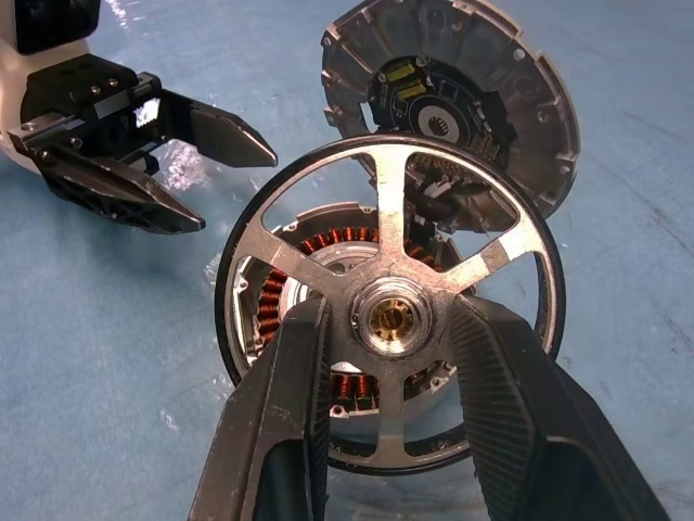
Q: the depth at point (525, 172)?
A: Roughly 12.6 cm
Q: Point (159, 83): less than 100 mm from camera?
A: No
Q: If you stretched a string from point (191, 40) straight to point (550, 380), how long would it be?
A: Roughly 40.0 cm
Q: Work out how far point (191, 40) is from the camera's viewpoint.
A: Roughly 36.6 cm
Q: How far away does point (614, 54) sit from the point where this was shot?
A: Roughly 31.3 cm
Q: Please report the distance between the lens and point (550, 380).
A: Roughly 6.8 cm
